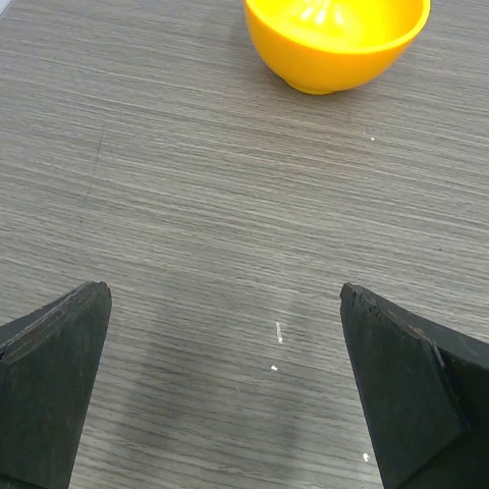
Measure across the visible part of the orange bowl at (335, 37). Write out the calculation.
Actual size: about 8.6 cm
Opposite edges: (255, 47), (406, 47)
Size in pixels = 406 - 255 = 151 px
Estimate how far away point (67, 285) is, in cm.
20.5
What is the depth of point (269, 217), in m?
0.23
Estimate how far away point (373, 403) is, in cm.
11.9
